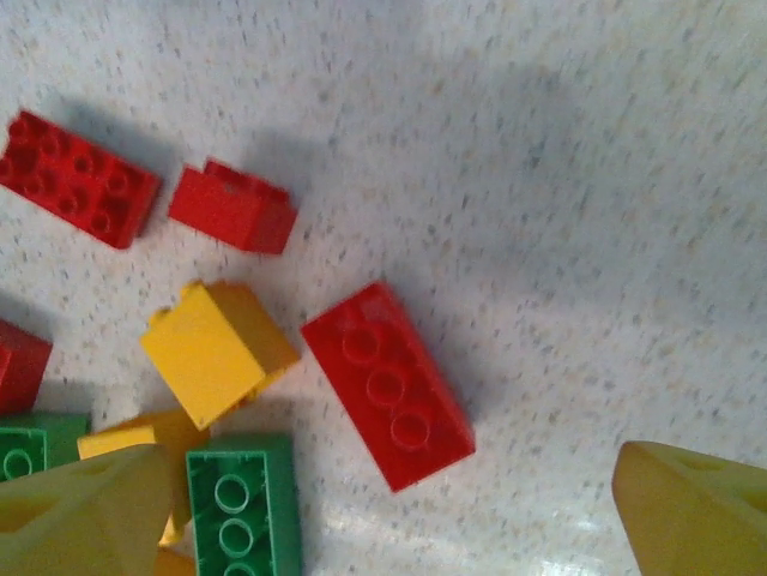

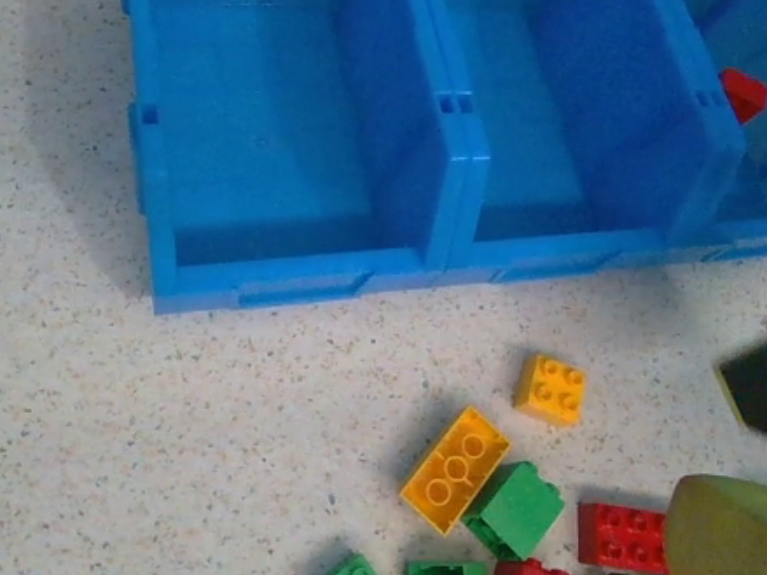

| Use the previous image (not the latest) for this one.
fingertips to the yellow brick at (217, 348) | 0.087 meters |
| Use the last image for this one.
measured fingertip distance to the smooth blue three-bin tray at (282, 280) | 0.252 meters |
